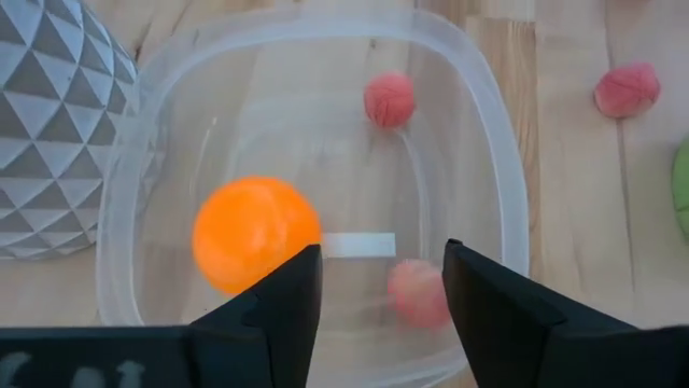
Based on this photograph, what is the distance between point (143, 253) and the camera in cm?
18.4

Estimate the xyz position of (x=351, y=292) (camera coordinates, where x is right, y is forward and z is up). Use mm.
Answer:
(2, 170, -46)

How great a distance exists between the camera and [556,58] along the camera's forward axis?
215 millimetres

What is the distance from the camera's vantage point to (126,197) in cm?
16.2

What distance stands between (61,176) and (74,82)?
3.8cm

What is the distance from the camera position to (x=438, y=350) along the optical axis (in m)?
0.163

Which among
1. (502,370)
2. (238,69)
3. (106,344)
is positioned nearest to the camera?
(106,344)

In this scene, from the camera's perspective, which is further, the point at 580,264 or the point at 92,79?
the point at 580,264

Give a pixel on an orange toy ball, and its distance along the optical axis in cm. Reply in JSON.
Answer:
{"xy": [256, 233], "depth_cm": 13.4}

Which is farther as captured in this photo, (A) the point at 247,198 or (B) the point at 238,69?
(B) the point at 238,69

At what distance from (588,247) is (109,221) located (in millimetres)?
236

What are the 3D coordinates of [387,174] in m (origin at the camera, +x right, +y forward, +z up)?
(0.021, 0.191, 0.013)

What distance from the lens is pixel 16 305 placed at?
178 mm

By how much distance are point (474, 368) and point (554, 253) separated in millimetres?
117

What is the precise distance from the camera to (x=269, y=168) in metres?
0.196

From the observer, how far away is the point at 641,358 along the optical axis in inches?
1.61

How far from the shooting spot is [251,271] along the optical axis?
13.1cm

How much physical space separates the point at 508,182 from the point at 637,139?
0.358 feet
